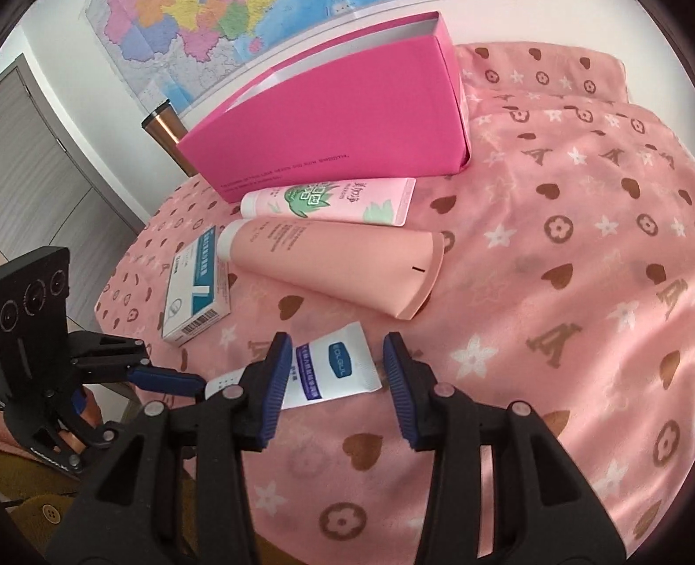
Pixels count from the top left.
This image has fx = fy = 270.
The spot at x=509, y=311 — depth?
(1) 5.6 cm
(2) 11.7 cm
(2) 11.7 cm
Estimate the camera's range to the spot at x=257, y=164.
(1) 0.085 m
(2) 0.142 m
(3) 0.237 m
(3) 0.237 m
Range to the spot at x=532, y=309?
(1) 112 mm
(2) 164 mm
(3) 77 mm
(1) 112 mm
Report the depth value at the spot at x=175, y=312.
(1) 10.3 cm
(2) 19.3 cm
(2) 19.3 cm
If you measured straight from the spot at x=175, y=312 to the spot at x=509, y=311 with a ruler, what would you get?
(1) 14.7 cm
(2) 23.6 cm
(2) 23.6 cm
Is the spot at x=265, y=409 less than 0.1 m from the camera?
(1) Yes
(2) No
(1) Yes
